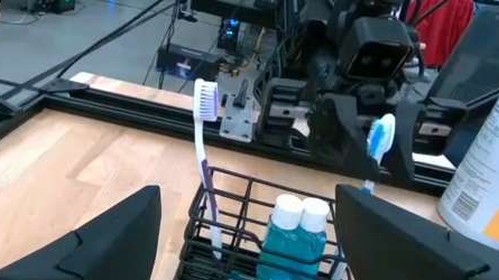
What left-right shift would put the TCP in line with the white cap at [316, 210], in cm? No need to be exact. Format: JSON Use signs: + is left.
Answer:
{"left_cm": -7}
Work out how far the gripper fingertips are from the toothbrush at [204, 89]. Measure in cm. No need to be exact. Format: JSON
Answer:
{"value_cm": 15}
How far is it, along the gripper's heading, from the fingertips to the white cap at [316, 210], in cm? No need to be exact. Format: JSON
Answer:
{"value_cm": 16}
